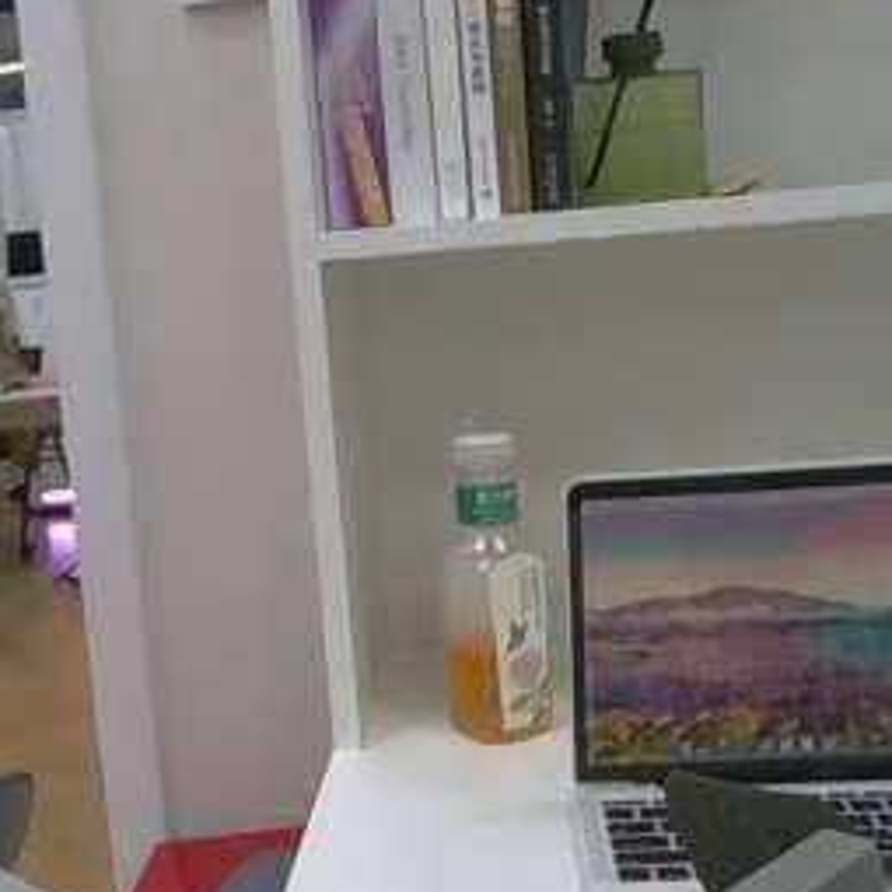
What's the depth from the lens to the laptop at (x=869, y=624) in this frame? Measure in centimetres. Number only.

73.0

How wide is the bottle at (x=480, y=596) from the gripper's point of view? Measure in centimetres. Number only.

6.7

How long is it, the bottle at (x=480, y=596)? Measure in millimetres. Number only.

206

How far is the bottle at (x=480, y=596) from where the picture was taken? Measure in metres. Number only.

0.897

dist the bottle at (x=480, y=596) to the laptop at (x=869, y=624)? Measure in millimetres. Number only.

248

